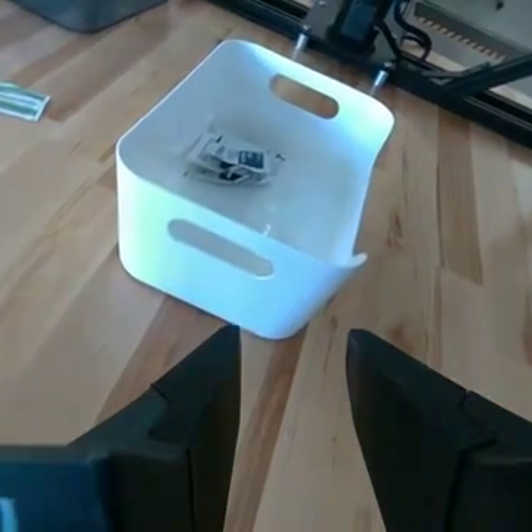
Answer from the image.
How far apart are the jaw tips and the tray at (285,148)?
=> 31.6 cm
